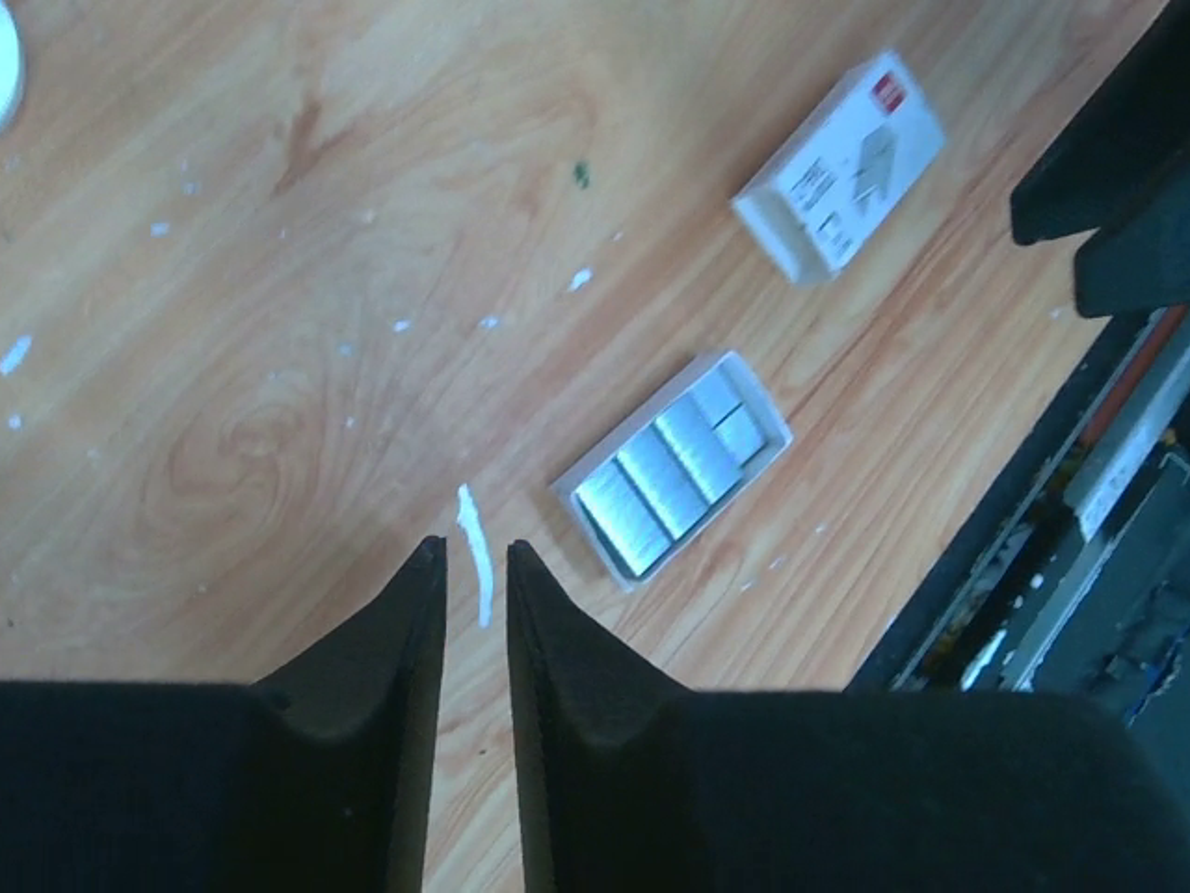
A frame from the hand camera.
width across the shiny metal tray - 0.031 m
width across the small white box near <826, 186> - 0.032 m
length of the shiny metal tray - 0.057 m
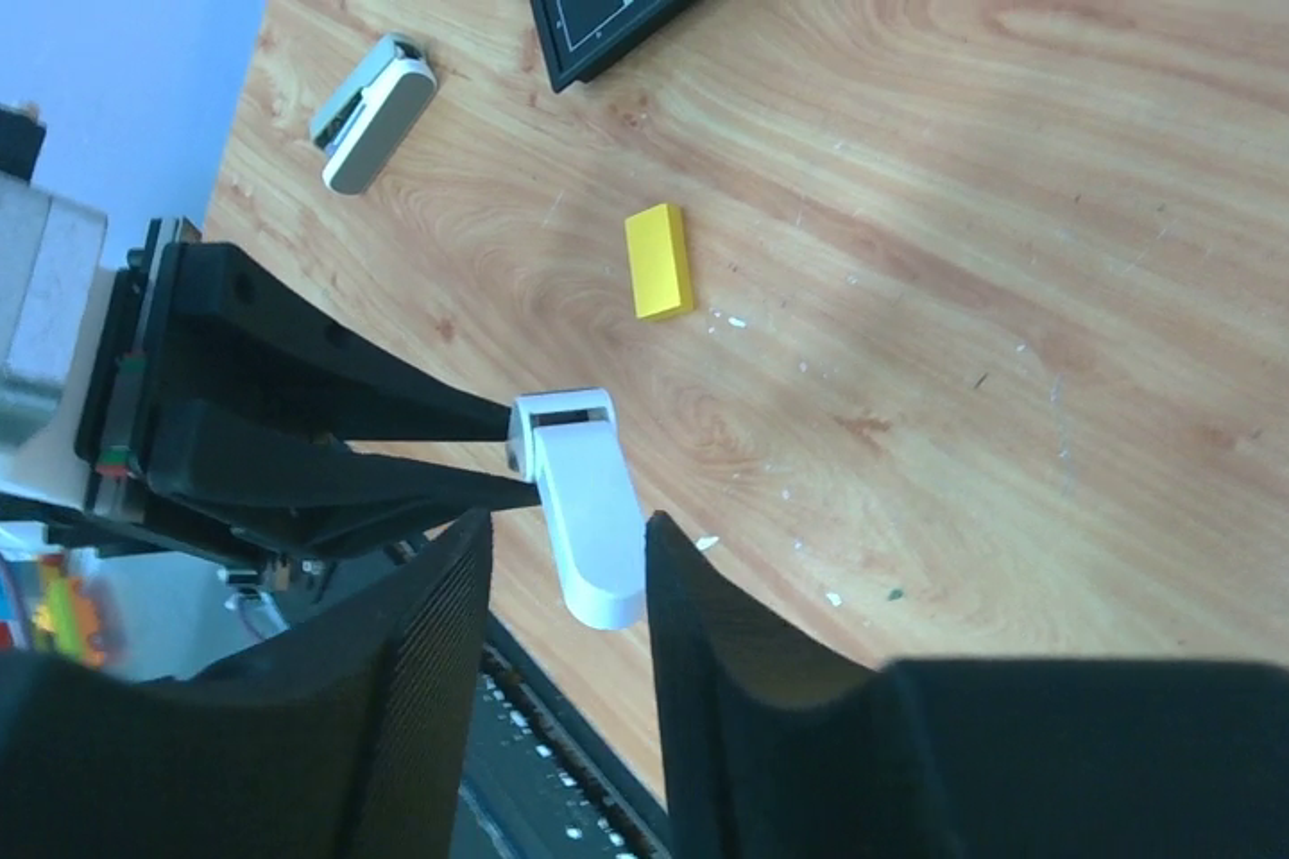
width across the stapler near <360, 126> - 0.055 m
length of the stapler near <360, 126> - 0.105 m
